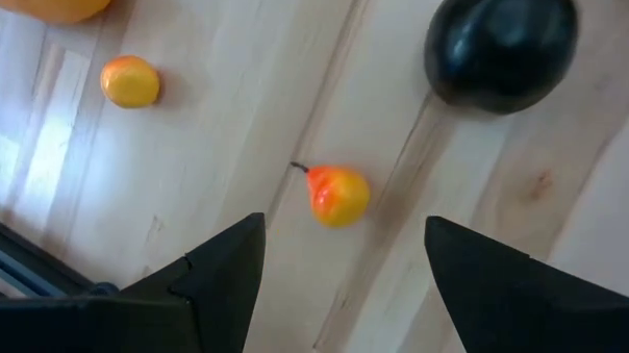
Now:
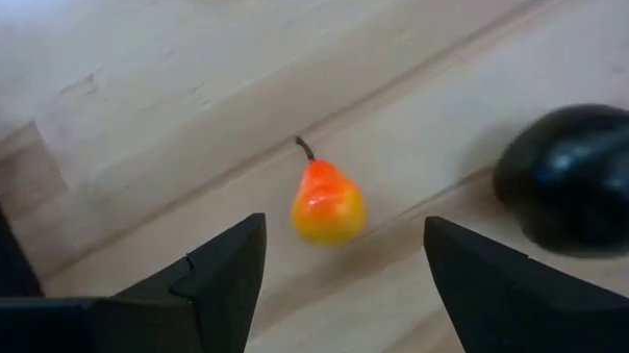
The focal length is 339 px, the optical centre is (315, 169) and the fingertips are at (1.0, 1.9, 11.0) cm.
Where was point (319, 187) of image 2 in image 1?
[320, 185]
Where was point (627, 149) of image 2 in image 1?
[493, 8]
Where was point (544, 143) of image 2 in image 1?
[440, 39]
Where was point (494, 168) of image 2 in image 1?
[428, 80]
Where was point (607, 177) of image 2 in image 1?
[495, 38]
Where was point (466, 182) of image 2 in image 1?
[428, 100]
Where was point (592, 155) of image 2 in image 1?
[473, 26]
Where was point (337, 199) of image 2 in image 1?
[334, 186]
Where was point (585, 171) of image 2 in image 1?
[480, 40]
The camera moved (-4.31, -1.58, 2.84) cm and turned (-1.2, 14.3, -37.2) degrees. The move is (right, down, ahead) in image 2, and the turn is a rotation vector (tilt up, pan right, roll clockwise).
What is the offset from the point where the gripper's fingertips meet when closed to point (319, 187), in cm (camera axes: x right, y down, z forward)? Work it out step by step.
Same point in image 1: (320, 185)
Lens distortion: small
Corrected for the turn = (320, 185) rotated by (1.2, -14.3, 37.2) degrees = (231, 151)
Shift in x = 231 - 319 = -88 px
Pixels from centre = 231 - 315 = -84 px
Depth = (focal length * move right - pixels from centre * move ahead) / shift = (339 * (-4.31) - (-84) * 2.84) / (-88) = (-1461.09 - (-238.56)) / (-88) = -1222.53 / (-88) = 13.9 cm
Right of the camera = (x - centre x) * depth / focal length = (319 - 315) * 13.9 / 339 = 0.2 cm
Down from the camera = (y - centre y) * depth / focal length = (187 - 169) * 13.9 / 339 = 0.7 cm
Offset = (right, down, depth) - fingertips = (0.2, 0.7, 13.9) - (1.0, 1.9, 11.0) = (-0.8, -1.2, 2.9) cm
Between the fingers? no
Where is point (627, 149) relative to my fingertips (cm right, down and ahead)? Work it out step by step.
Same point in image 1: (493, 8)
Lens distortion: small
Corrected for the turn = (493, 8) rotated by (1.2, -14.3, 37.2) degrees = (456, 120)
Shift in x = 456 - 627 = -171 px
Pixels from centre = 456 - 315 = 141 px
Depth = (focal length * move right - pixels from centre * move ahead) / shift = (339 * (-4.31) - 141 * 2.84) / (-171) = (-1461.09 - 400.44) / (-171) = -1861.53 / (-171) = 10.9 cm
Right of the camera ~ 10.2 cm
Down from the camera ~ -0.7 cm
Offset = (right, down, depth) - fingertips = (10.2, -0.7, 10.9) - (1.0, 1.9, 11.0) = (9.2, -2.6, -0.1) cm
Between the fingers? no
